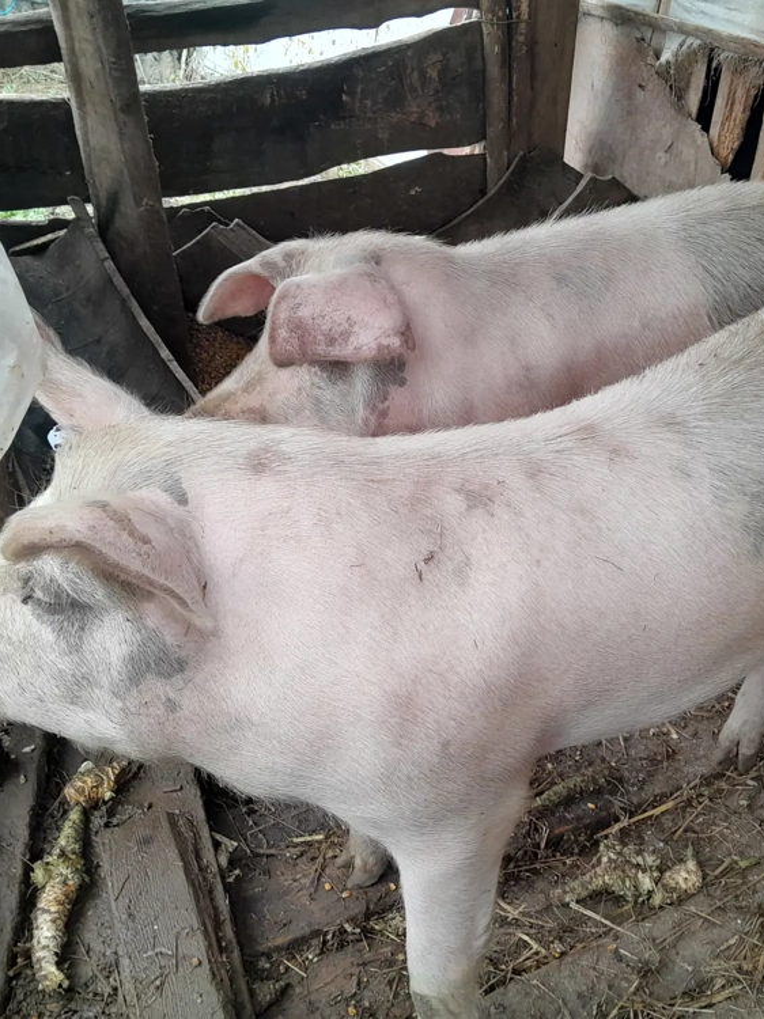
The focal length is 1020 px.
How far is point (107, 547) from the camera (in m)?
0.69
